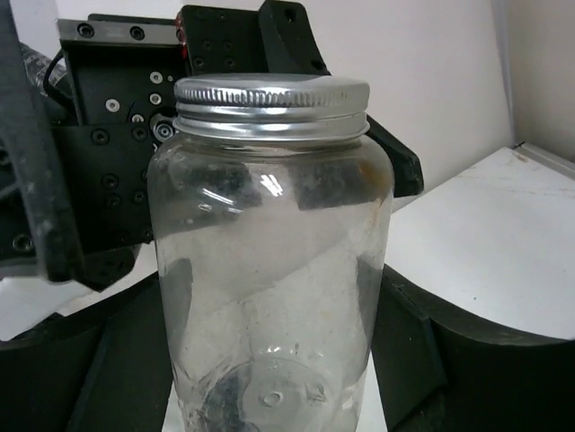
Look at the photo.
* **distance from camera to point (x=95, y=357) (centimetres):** 7.5
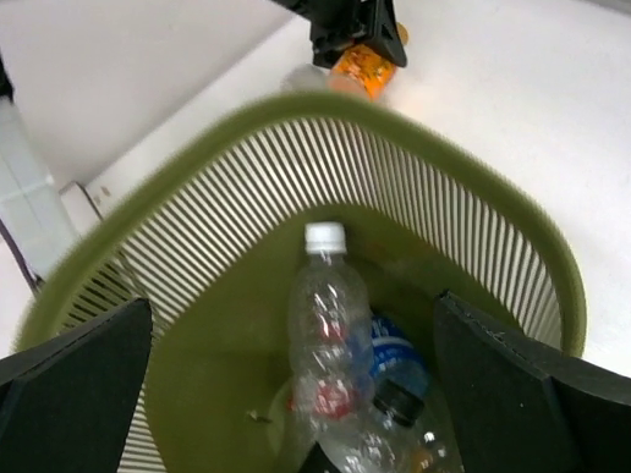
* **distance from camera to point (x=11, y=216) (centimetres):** 42.9
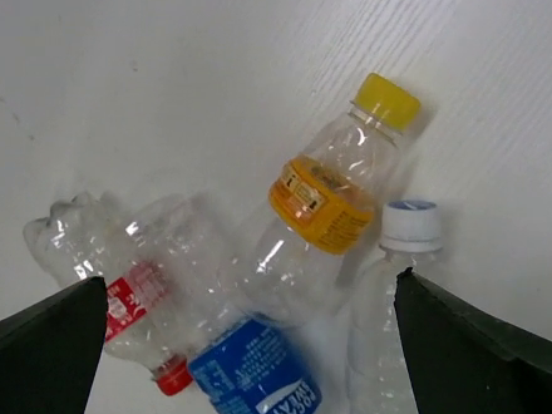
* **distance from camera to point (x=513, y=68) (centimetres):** 25.5
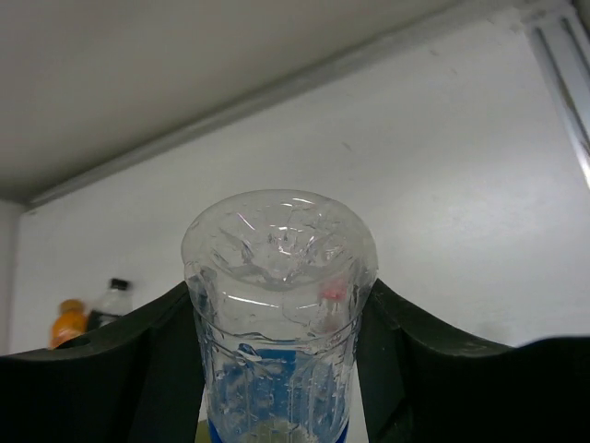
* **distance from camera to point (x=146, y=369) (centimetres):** 7.7
